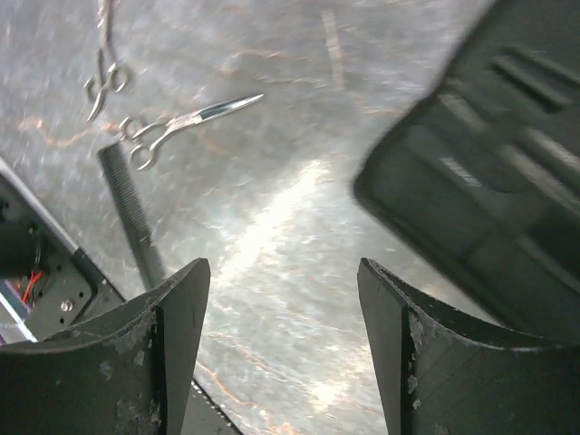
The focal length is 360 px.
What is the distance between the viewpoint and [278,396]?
317 millimetres

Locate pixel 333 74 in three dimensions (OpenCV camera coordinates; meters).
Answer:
(0.038, -0.121, 0.297)

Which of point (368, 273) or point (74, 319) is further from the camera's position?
point (74, 319)

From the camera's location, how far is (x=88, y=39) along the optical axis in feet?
1.213

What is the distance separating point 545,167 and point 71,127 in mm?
440

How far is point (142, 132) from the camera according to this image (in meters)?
0.351

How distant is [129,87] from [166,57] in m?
0.050

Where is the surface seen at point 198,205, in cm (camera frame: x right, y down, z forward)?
(-8.5, -1.2, 33.6)

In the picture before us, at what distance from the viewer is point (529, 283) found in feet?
0.798

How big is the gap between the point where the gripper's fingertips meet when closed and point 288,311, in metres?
0.175

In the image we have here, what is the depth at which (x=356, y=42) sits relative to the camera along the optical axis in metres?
0.291

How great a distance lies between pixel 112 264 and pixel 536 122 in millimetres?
392

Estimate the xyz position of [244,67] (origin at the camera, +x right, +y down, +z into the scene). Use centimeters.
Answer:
(-4.0, -13.7, 32.0)

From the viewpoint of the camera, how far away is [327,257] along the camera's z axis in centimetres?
30.2

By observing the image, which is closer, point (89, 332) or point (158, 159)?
point (89, 332)

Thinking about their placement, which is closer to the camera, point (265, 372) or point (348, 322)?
point (348, 322)

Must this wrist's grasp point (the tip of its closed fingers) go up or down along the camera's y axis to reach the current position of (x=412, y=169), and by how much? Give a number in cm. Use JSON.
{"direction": "up", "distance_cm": 5.8}

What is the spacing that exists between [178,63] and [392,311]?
0.326 m

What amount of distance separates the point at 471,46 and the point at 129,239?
1.129 feet

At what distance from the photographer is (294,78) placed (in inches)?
12.09

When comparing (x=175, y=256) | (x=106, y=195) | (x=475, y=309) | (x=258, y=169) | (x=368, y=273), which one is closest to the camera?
(x=368, y=273)

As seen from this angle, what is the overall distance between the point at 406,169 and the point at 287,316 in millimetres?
159

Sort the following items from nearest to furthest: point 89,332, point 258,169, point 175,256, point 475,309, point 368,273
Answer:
point 89,332 → point 368,273 → point 475,309 → point 258,169 → point 175,256

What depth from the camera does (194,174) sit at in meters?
0.337

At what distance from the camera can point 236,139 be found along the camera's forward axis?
324 millimetres

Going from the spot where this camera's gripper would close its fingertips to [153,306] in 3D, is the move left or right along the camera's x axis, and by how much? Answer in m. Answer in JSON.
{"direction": "left", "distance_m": 0.034}

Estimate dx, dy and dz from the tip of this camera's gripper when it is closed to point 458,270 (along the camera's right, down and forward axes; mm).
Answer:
(124, 17, 104)
